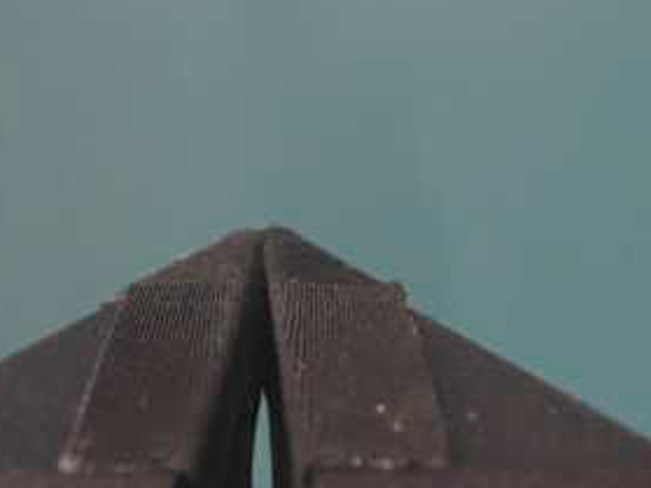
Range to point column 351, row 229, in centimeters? 30.1
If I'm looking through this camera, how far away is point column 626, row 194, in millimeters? 299
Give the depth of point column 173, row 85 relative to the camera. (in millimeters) 303
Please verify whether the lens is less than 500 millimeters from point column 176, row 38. yes
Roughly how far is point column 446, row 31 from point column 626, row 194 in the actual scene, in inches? 2.0
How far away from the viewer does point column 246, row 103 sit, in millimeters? 306
